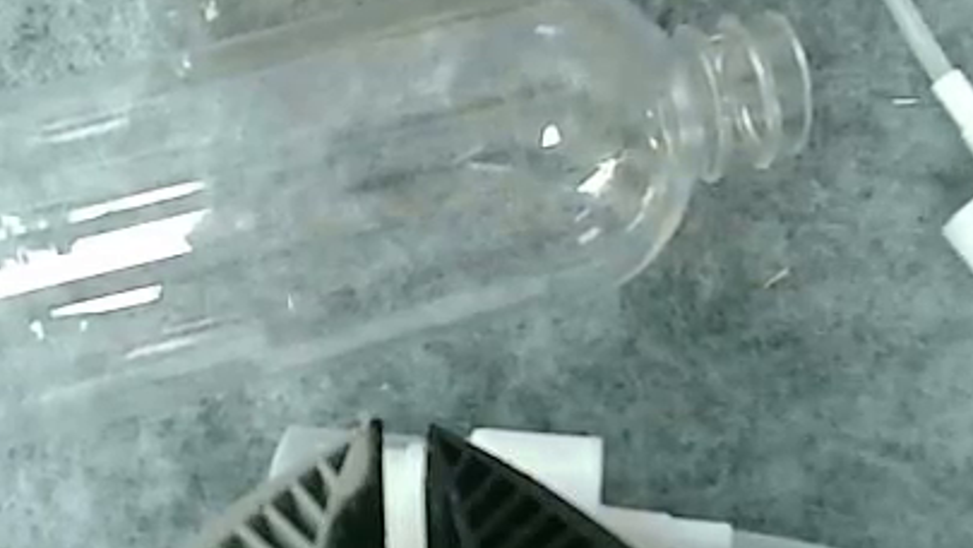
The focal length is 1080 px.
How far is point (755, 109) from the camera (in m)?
0.14
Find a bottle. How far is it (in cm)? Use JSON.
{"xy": [106, 246], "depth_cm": 15.1}
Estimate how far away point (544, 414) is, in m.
0.14
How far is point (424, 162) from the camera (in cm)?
14.8
